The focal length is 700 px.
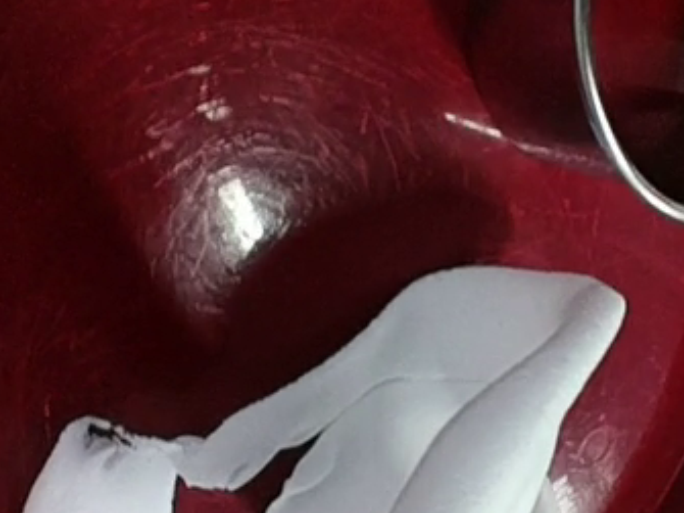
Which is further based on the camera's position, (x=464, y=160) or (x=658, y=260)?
(x=658, y=260)

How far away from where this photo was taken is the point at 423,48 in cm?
11.9

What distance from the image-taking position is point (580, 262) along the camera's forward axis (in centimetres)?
14.6

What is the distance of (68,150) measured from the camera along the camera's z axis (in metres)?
0.104

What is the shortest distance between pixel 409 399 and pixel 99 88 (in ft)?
0.249

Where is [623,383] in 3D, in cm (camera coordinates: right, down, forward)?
(7.1, 3.2, 16.3)

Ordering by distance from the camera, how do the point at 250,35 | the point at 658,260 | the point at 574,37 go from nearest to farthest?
the point at 574,37 → the point at 250,35 → the point at 658,260

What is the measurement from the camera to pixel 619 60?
0.134m

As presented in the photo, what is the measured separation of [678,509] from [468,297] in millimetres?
120

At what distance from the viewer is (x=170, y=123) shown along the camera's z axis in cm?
10.9

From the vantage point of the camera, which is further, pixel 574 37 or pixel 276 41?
pixel 276 41

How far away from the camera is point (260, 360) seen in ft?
0.417

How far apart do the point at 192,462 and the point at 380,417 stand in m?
0.036

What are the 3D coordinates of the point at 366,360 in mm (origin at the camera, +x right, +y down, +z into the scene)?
(4, 19, 128)

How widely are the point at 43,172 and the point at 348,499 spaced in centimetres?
7.9

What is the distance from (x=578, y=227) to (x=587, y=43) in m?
0.063

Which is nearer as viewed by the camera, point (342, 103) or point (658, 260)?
point (342, 103)

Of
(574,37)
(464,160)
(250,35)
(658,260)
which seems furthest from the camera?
(658,260)

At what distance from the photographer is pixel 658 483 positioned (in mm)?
184

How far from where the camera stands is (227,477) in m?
0.125

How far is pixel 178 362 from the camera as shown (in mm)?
122

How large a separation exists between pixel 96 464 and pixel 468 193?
0.280 ft

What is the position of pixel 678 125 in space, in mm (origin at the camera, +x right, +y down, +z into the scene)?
(69, -28, 131)
